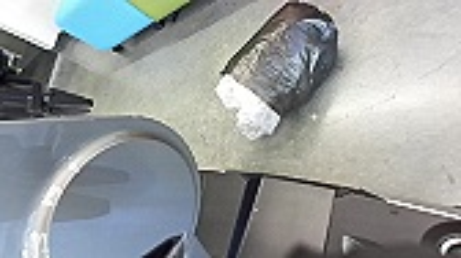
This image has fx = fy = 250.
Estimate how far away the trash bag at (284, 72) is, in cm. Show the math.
True span ≈ 24.6 cm
Edges: (251, 39), (309, 98)
Apparent span = √((309 - 251)² + (98 - 39)²) = 83 px
Distance from the camera = focal length · true span / apparent span = 250 · 24.6 / 83 = 74.1 cm
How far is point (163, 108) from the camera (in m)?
1.32
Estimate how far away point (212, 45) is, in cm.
122.6
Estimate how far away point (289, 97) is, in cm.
72.7
